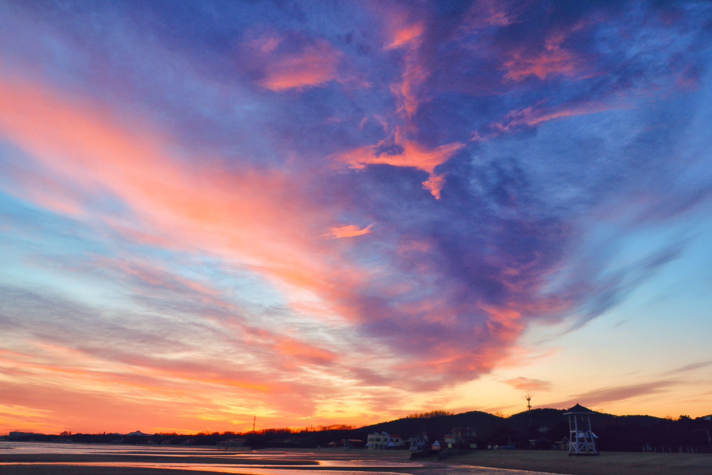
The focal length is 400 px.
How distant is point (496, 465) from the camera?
53375 millimetres

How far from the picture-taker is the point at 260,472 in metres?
40.6

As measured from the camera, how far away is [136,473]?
32812 millimetres

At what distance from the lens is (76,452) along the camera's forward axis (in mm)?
77500

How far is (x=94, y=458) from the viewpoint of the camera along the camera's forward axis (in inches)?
2185

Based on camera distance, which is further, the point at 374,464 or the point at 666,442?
the point at 666,442

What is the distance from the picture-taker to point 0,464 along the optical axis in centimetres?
3766

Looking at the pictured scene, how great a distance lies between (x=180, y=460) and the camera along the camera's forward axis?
5794 centimetres

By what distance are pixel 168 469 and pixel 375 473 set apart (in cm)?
2001

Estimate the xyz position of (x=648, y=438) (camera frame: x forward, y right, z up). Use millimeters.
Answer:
(71000, 51689, -35565)

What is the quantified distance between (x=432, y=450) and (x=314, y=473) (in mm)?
46284

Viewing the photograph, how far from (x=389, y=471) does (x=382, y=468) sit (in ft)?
14.9

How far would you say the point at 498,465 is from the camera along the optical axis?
5331 cm

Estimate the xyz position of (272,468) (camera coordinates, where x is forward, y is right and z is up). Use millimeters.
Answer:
(46375, -9652, -26687)

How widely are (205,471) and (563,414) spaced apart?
4535 centimetres

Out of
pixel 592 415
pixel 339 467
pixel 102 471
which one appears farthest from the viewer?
pixel 592 415

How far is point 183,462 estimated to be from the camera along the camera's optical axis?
53.7 metres

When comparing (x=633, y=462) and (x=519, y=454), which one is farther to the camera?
(x=519, y=454)

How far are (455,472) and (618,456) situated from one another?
24270mm

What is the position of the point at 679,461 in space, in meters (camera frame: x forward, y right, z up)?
(39.50, 31.80, -22.01)

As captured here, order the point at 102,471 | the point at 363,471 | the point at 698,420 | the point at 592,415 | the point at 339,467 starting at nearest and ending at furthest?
the point at 102,471, the point at 363,471, the point at 339,467, the point at 592,415, the point at 698,420

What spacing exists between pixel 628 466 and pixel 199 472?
134ft
